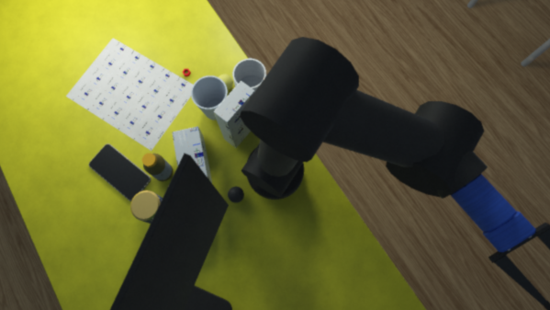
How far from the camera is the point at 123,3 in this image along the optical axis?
1.10m

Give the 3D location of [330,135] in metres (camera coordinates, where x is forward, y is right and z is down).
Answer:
(0.500, 0.071, -0.025)

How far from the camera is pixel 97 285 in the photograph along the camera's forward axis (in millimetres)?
876

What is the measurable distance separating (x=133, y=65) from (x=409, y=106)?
127.1 centimetres

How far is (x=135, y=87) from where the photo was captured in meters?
1.02

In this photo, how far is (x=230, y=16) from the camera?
6.395 feet

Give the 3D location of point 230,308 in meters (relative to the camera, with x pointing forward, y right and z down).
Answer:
(0.854, -0.102, 0.346)

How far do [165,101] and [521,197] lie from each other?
1535mm

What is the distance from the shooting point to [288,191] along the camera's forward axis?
0.90 meters

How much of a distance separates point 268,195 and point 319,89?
0.49 m

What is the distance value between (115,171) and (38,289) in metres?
1.03

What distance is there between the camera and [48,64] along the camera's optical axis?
1.04 metres

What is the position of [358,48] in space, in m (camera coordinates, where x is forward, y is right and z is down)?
(1.893, 0.404, -0.518)

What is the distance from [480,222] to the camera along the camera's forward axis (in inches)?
23.79

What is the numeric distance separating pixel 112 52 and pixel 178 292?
73.1 centimetres

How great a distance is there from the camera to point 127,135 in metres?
0.98

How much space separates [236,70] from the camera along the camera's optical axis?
37.60 inches

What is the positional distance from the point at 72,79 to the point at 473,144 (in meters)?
0.98
